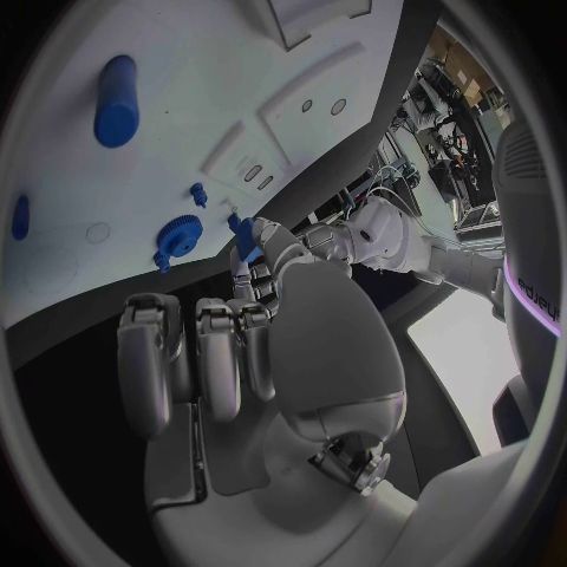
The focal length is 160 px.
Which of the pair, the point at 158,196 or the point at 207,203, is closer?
the point at 158,196

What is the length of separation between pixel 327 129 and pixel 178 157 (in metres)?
0.183

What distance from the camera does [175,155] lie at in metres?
0.091

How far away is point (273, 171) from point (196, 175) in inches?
4.17

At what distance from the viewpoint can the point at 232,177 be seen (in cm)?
15.4

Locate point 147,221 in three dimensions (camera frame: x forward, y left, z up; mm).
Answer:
(122, 133, 49)

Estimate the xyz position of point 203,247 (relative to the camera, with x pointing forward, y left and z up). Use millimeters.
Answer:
(269, 139, 52)

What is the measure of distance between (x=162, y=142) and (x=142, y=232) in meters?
0.091

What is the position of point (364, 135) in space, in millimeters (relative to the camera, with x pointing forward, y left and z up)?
(246, -176, 245)

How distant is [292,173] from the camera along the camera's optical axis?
239mm

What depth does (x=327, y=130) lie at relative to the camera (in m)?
0.171

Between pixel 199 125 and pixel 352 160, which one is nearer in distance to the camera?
pixel 199 125

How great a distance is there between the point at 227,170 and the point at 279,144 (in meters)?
0.065

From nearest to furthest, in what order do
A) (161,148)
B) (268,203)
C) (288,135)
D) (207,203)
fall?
(161,148)
(288,135)
(207,203)
(268,203)

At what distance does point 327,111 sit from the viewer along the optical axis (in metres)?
0.135

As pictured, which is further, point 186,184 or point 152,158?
point 186,184

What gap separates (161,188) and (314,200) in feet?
1.501

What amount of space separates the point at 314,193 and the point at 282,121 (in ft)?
1.059

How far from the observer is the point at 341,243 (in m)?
0.259

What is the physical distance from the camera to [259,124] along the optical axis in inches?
4.65

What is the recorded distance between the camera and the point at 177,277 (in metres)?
0.299

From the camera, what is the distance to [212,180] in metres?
0.146

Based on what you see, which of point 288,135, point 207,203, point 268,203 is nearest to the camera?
point 288,135
